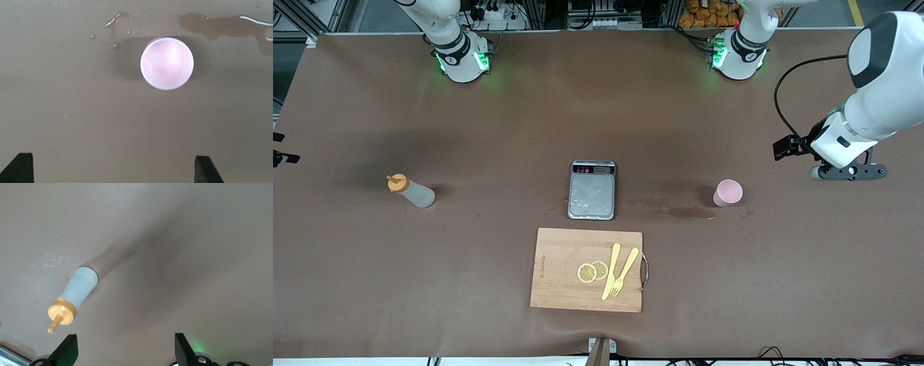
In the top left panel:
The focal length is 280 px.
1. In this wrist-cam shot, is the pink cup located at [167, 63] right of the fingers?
Yep.
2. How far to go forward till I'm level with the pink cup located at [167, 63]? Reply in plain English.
For the fingertips to be even with the pink cup located at [167, 63], the arm must advance 277 millimetres.
